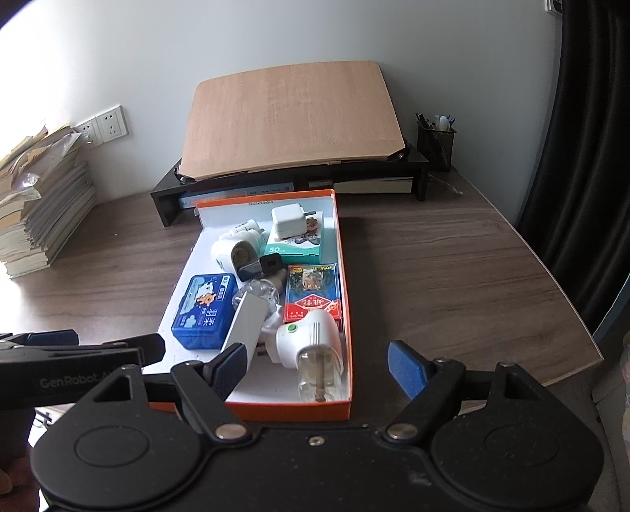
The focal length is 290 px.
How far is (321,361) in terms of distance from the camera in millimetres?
229

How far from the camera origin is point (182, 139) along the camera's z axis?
581 millimetres

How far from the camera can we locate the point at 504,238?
0.395 m

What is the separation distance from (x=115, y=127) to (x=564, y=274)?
120.8cm

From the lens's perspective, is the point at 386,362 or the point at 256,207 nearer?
the point at 386,362

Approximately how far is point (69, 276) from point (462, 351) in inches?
25.34

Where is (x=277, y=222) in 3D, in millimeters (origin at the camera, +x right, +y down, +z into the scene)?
(-48, -66, 355)

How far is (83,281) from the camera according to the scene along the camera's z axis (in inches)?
15.77

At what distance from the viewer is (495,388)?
0.225 ft

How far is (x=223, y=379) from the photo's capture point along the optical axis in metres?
0.099

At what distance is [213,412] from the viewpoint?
63 millimetres

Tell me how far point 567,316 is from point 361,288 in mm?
284

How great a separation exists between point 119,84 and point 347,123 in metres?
0.549

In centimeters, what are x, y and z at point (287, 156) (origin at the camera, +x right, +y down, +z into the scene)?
(-4.5, -18.4, 42.5)

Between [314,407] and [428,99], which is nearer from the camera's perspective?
[314,407]

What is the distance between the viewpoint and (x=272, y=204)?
44.4 centimetres

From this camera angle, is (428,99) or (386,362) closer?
(386,362)
